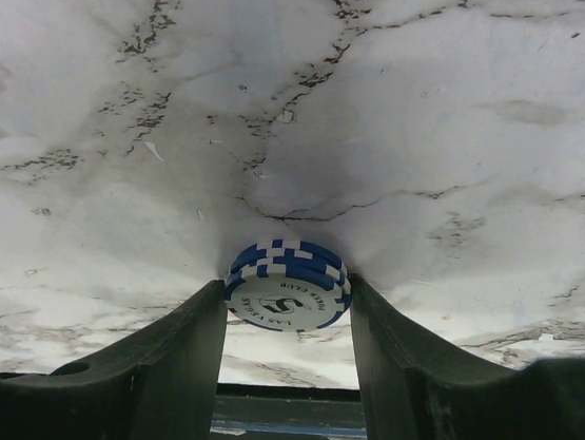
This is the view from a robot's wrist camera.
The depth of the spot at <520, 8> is 7.3 cm.
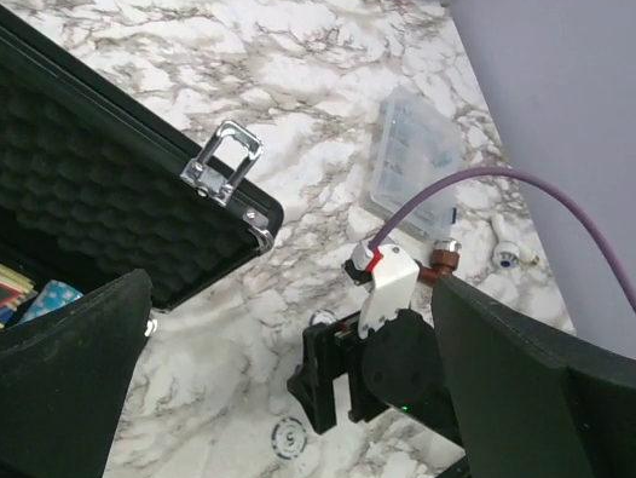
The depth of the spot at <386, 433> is 56.2 cm.
